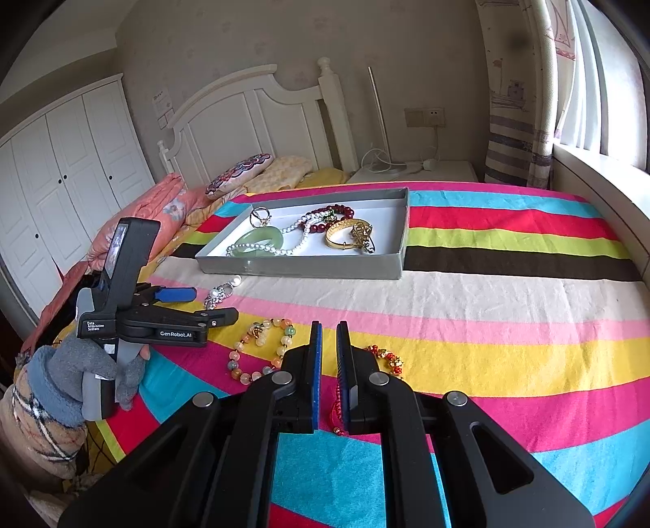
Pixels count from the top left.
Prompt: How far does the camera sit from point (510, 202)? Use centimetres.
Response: 30.8 cm

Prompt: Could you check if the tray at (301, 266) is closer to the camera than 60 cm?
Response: Yes

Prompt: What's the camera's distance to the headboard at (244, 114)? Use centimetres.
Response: 112.8 cm

